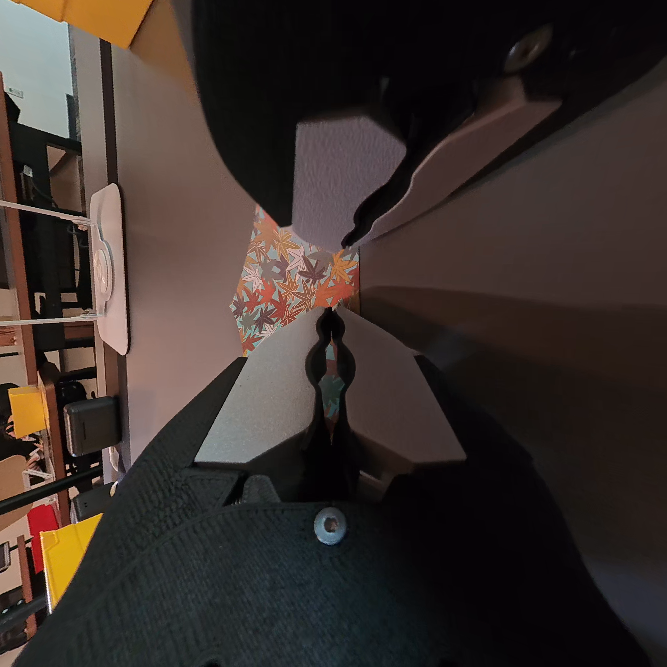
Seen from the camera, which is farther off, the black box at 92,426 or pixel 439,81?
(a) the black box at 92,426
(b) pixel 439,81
(a)

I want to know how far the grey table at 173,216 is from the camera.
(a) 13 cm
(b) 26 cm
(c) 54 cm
(b)

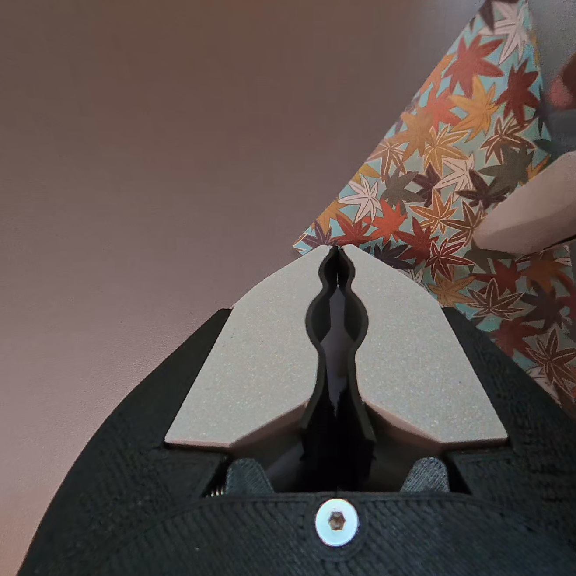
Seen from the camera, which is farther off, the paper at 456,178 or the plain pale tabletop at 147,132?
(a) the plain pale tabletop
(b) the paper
(a)

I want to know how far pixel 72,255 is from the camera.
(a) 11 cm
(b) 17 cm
(b)

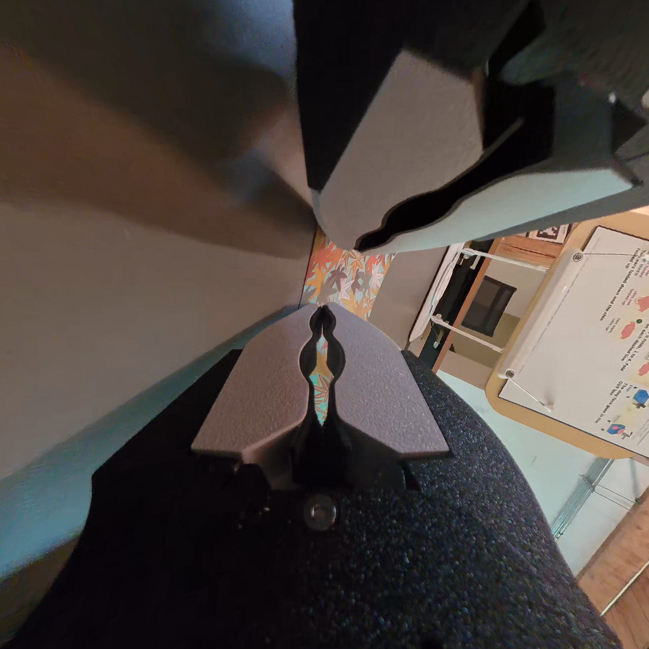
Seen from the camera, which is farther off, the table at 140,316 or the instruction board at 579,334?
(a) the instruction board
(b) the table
(a)

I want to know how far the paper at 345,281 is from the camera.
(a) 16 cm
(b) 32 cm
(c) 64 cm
(a)

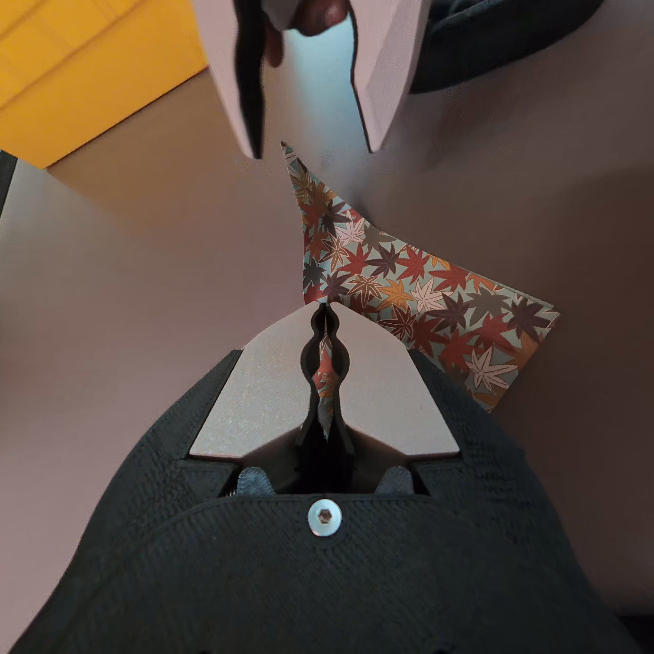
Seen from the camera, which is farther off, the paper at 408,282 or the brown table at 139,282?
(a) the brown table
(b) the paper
(a)

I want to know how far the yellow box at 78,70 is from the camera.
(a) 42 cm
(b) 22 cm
(b)

